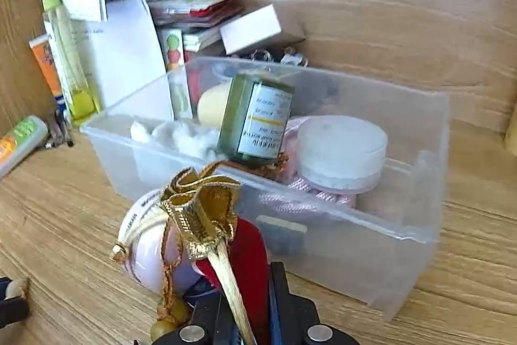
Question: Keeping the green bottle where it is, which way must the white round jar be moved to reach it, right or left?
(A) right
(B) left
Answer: B

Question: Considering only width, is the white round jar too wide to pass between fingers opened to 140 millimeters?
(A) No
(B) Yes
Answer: A

